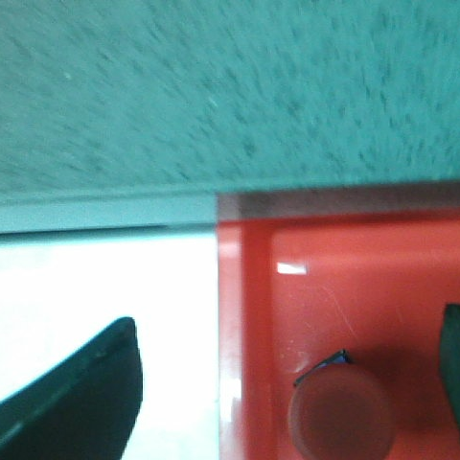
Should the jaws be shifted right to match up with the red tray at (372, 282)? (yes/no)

yes

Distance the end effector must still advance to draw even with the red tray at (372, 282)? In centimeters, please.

about 12.2 cm

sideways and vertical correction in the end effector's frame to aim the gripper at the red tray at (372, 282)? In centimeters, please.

4.1 cm to the right, 4.6 cm down

